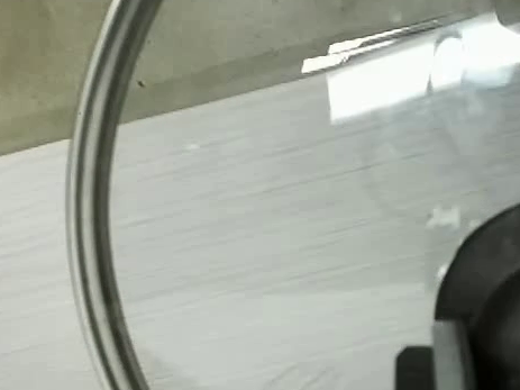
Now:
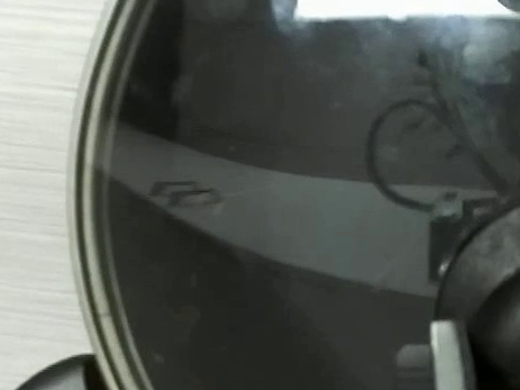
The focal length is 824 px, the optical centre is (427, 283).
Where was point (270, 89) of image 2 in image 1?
out of view
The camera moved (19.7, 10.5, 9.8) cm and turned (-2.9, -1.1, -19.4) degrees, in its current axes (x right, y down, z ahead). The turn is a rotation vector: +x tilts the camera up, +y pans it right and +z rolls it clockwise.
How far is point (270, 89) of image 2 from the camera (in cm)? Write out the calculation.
Match in image 1: out of view, so can't triangulate
Depth by eye ≈ 18.7 cm
